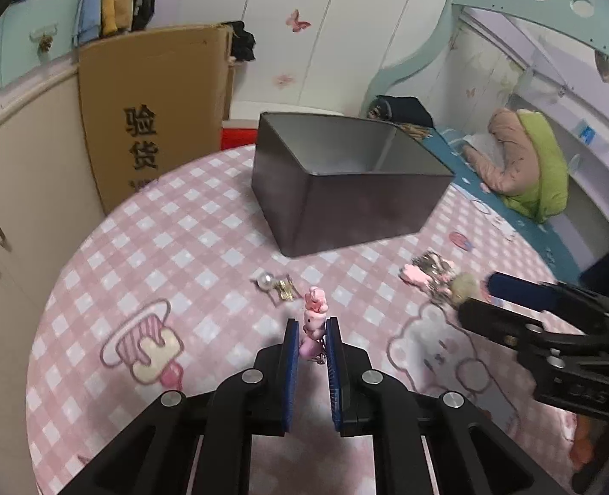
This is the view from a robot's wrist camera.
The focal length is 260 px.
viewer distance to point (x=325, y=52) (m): 1.147
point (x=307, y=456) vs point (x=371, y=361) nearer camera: point (x=307, y=456)
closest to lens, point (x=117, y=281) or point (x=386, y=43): point (x=117, y=281)
